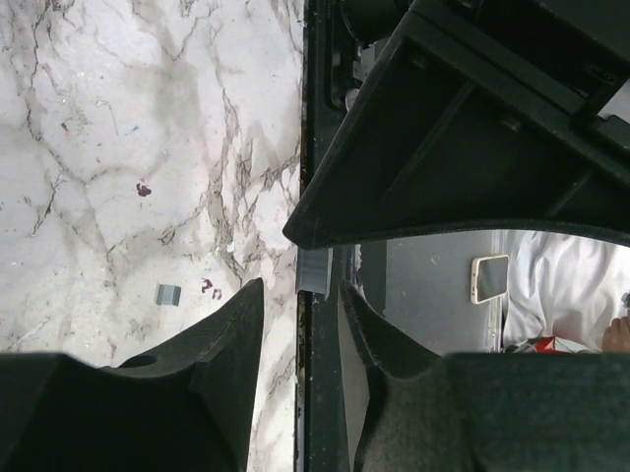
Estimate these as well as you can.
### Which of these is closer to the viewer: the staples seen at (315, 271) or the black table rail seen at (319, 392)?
The staples.

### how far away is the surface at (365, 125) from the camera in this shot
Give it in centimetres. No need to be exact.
12 centimetres.

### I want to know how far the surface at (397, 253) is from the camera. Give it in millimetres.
472 millimetres.

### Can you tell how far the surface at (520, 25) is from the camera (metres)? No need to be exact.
0.09 metres.

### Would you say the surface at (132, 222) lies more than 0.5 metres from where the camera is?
Nope.

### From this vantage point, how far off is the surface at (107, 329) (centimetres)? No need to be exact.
23 centimetres.

